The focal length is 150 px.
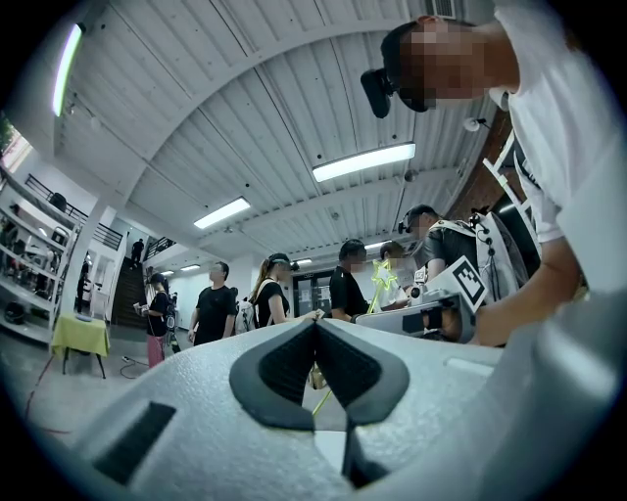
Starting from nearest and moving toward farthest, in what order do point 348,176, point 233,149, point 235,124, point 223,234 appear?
point 235,124
point 233,149
point 348,176
point 223,234

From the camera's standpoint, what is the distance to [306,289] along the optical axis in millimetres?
4849

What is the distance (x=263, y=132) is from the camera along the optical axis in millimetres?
1480

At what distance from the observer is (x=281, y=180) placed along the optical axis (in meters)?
2.207

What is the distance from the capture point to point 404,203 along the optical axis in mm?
2976

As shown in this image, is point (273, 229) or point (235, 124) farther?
point (273, 229)

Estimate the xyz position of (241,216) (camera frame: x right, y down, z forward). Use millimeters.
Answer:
(-1513, -668, 2873)

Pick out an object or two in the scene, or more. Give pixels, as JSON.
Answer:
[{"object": "star", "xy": [382, 277]}]

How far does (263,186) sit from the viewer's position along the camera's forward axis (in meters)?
2.255

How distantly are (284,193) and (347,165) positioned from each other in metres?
1.251

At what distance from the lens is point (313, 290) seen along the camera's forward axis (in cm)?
480.6

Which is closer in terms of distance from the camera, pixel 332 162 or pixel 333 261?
pixel 332 162

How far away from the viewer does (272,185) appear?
7.440 ft

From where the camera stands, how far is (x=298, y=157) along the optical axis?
186.5 cm

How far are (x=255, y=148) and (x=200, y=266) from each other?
4791 mm

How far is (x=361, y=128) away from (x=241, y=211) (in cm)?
249.4

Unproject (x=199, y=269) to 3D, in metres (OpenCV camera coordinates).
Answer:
(-4.230, 0.777, 4.642)

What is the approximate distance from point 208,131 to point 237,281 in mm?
3799
